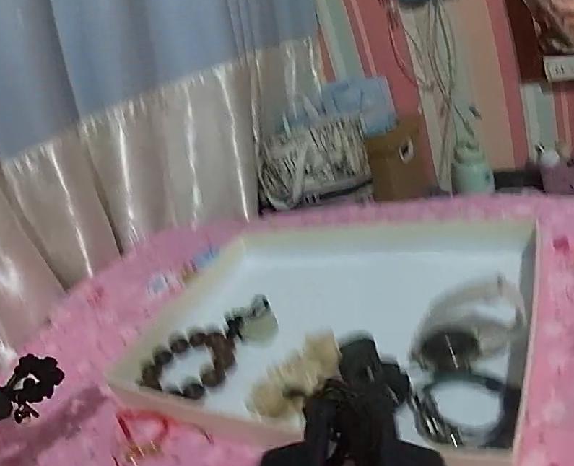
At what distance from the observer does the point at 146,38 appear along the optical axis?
72.7 cm

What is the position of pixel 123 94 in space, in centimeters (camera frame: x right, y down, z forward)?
(-28.4, -24.3, 70.4)

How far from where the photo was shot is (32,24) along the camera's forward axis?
530 mm

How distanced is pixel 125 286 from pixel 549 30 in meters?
1.13

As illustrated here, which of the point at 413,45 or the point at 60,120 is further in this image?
the point at 413,45

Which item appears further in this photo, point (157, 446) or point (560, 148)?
point (560, 148)

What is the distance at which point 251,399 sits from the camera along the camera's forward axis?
30.6 centimetres

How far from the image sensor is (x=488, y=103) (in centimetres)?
110.7

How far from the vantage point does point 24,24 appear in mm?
519

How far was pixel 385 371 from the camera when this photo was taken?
0.24m

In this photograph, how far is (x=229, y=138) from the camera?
84.9 cm

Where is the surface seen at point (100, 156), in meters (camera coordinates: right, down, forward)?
(-0.324, -0.139, 0.719)

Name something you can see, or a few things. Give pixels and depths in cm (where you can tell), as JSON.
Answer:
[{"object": "wristwatch", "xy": [456, 327], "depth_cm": 28.5}, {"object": "dark corded necklace", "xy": [359, 399]}, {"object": "cream bead bracelet", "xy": [287, 385]}, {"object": "brown bead bracelet", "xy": [185, 363]}, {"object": "red string bracelet", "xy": [146, 436]}]

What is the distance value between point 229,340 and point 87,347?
202 millimetres

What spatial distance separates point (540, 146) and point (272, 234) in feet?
2.91

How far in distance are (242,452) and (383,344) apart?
130mm

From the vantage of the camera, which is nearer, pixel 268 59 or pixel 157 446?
pixel 157 446

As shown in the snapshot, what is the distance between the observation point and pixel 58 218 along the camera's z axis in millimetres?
646
